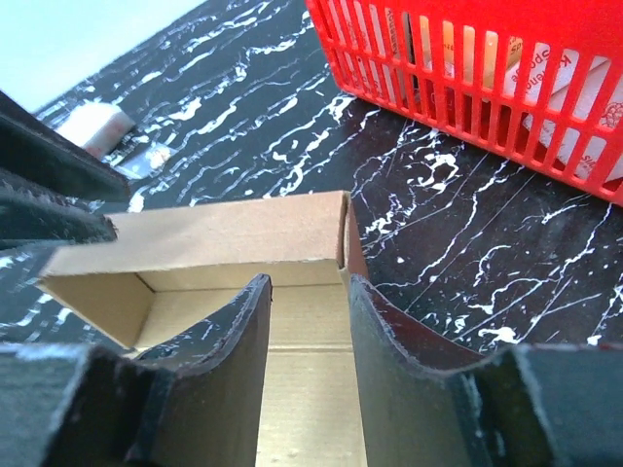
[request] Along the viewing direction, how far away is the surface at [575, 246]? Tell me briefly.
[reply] 25.1 cm.
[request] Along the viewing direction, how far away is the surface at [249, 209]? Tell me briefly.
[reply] 21.0 cm.
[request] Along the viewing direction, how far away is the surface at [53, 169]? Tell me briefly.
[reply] 16.0 cm.
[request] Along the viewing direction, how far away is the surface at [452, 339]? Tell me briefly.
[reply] 23.7 cm.
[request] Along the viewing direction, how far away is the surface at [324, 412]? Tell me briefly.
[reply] 23.0 cm.
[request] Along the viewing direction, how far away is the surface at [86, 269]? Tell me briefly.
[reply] 20.8 cm.
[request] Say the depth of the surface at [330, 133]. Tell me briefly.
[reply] Close to 36.9 cm.
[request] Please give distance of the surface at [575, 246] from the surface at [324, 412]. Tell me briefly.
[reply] The distance is about 19.6 cm.
